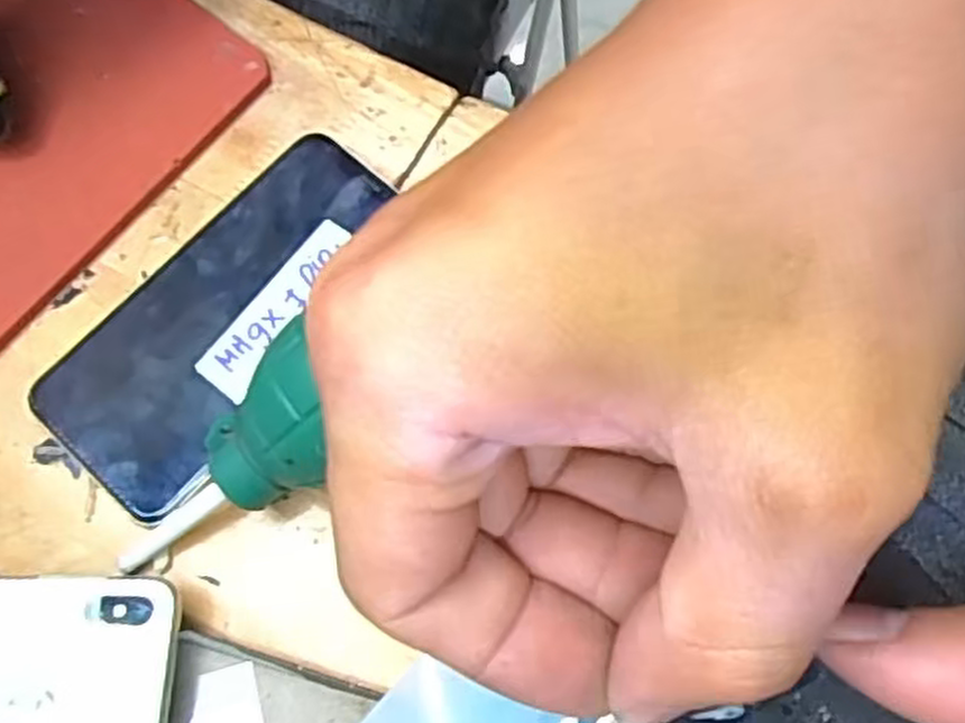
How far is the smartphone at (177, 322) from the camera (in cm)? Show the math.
Edge pixels: (83, 469), (386, 183)
Physical size across the line of sight ~ 15.9 cm
Apparent size = sqrt((386 - 83)**2 + (469 - 183)**2) = 417 px
Focal length ~ 850 px
Depth = focal length * physical size / apparent size = 850 * 15.9 / 417 = 32.4 cm
